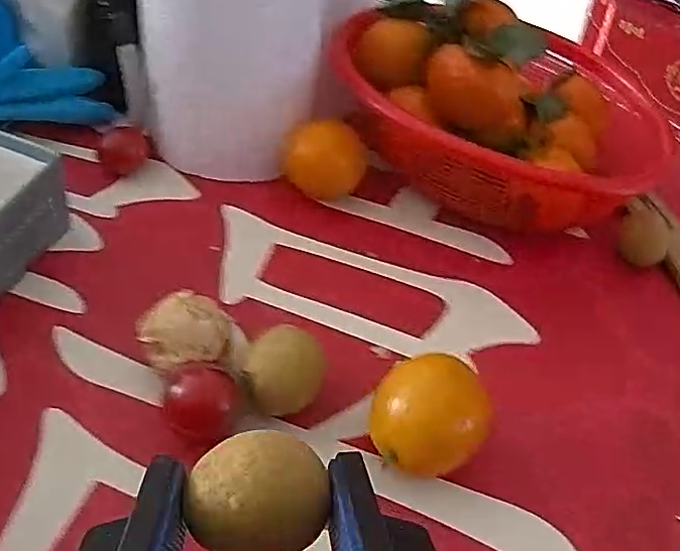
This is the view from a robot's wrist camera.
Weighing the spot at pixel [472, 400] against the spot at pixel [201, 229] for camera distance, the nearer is the spot at pixel [472, 400].
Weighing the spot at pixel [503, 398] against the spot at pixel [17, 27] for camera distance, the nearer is the spot at pixel [503, 398].
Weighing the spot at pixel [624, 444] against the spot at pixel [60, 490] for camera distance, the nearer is the spot at pixel [60, 490].
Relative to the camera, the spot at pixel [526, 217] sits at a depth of 24.4 cm.
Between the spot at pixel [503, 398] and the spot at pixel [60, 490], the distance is 14.2 cm.
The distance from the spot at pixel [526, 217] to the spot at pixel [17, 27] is 25.5 cm.
